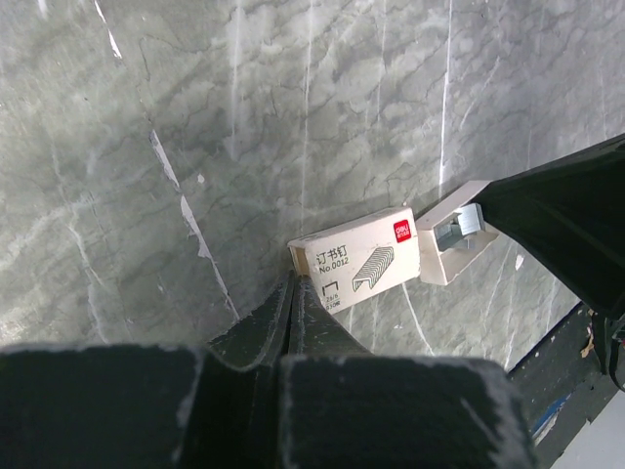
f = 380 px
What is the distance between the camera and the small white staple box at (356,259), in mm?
148 millimetres
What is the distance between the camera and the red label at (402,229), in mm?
158 millimetres
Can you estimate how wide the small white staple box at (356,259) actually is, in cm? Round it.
3 centimetres
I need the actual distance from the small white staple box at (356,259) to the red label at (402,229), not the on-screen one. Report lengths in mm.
25 millimetres
